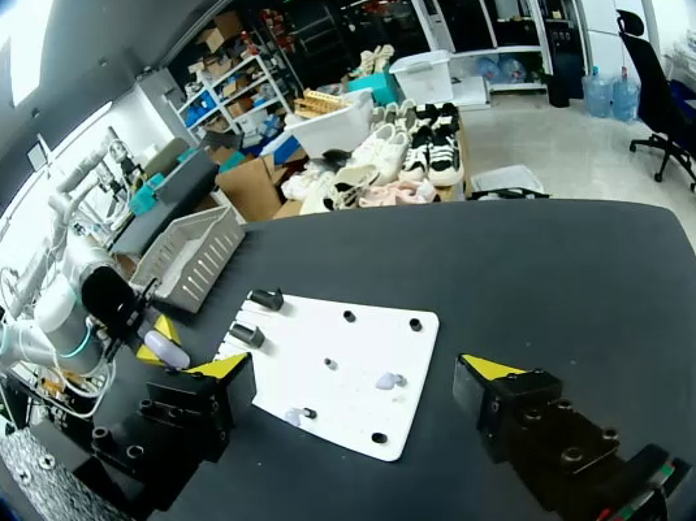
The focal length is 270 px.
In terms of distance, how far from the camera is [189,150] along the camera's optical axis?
3024mm

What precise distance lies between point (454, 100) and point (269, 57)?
2.810m

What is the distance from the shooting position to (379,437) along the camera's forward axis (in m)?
0.210

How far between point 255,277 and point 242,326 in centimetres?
13.4

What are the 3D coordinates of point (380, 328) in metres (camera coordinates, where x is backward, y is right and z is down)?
(-0.293, 0.035, 0.074)

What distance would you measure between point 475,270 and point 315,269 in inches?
9.07

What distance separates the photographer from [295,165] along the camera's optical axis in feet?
6.612

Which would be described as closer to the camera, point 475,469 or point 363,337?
point 475,469

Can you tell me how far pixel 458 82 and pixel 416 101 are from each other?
1.387 feet

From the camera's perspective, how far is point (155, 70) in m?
3.193

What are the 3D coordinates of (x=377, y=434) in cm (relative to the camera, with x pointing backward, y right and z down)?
(-21.0, 2.6, 15.7)

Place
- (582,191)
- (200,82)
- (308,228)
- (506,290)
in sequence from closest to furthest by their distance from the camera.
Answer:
(506,290)
(308,228)
(582,191)
(200,82)

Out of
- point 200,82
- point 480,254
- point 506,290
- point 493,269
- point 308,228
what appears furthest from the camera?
point 200,82

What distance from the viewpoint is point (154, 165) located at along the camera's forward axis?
2804mm

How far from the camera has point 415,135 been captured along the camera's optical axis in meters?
0.942

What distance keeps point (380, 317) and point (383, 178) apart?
0.679 metres

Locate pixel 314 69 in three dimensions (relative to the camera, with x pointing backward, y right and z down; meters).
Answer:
(-3.202, -0.502, -2.720)

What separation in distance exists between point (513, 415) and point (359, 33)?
3.820 meters

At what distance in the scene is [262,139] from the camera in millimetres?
3222

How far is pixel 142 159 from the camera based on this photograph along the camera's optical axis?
3.219 metres

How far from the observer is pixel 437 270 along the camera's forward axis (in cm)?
32.0

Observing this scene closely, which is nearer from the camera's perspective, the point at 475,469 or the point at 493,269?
the point at 475,469

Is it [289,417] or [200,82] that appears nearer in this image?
[289,417]
